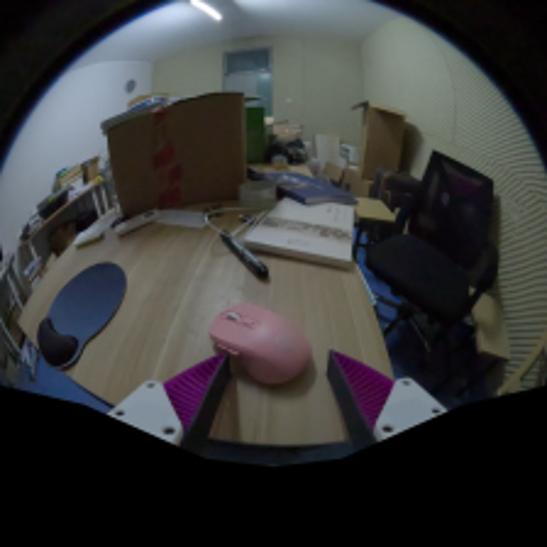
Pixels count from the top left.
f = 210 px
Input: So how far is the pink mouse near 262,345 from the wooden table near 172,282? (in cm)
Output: I'd say 20 cm.
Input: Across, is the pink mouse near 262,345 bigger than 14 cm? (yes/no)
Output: no
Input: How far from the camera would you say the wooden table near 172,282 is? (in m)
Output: Roughly 0.30 m from the viewpoint.
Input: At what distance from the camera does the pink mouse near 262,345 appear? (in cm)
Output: It's roughly 17 cm from the lens.
